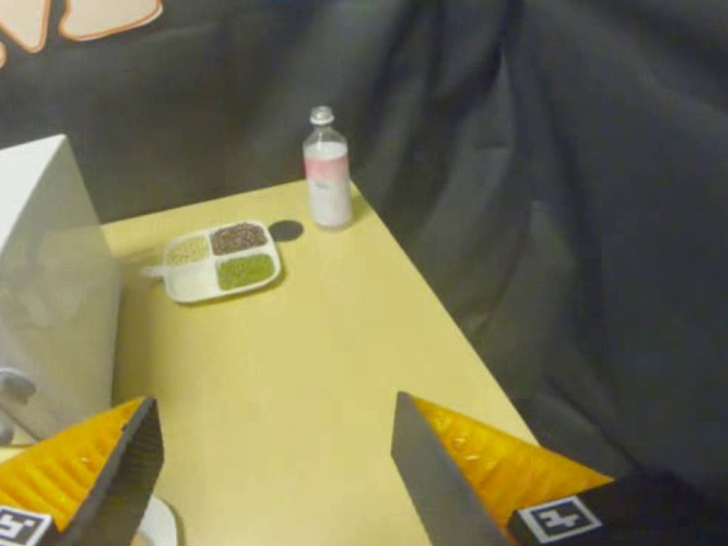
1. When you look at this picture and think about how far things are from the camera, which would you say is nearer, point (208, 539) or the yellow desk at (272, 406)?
point (208, 539)
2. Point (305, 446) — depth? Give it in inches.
16.4 inches
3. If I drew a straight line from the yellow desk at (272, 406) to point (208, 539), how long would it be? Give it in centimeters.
16.9 centimeters
